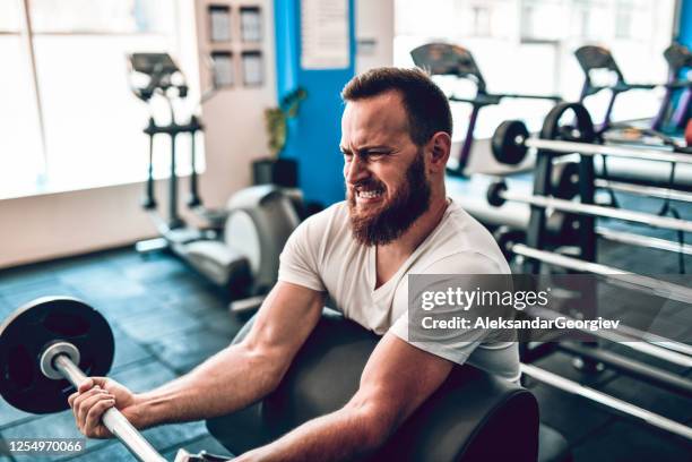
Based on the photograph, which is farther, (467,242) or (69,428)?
(69,428)

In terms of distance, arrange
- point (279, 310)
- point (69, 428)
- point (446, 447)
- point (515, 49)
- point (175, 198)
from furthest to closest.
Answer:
point (515, 49)
point (175, 198)
point (69, 428)
point (279, 310)
point (446, 447)

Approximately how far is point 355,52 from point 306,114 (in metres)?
0.62

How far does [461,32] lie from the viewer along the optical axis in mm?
5789

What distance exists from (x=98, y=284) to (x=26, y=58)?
136 centimetres

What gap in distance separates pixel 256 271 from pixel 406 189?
189 centimetres

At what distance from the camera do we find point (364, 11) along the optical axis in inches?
182

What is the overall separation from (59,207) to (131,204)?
0.45m

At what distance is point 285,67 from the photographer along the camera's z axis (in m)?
4.26

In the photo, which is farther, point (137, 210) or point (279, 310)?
point (137, 210)

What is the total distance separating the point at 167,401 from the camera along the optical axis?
54.8 inches

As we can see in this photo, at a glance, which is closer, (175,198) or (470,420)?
(470,420)

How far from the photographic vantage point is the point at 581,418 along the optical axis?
218 centimetres

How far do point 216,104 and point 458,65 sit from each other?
5.78 feet

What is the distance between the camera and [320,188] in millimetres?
4496

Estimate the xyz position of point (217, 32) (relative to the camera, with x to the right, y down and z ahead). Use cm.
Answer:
(-85, -131, 425)

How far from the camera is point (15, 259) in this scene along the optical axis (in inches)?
148

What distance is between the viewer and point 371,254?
1394 millimetres

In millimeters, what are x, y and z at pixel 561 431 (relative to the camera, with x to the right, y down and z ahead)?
(698, 650, 2088)

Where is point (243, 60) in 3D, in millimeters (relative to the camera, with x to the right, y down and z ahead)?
(-704, -1170, 4430)

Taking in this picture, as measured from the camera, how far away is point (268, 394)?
4.70ft

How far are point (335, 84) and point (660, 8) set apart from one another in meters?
5.93

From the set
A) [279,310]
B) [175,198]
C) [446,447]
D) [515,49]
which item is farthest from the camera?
[515,49]
